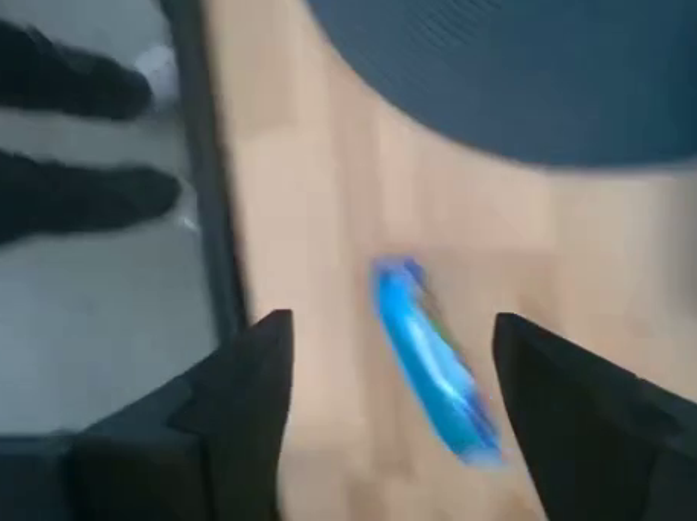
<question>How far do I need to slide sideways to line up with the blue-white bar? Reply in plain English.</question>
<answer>Estimate: 1.4 inches to the right.</answer>
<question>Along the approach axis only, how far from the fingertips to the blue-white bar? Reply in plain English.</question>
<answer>About 5.6 inches along the axis.</answer>
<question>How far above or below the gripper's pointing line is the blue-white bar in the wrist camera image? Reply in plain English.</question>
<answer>Go 4.1 inches down.</answer>
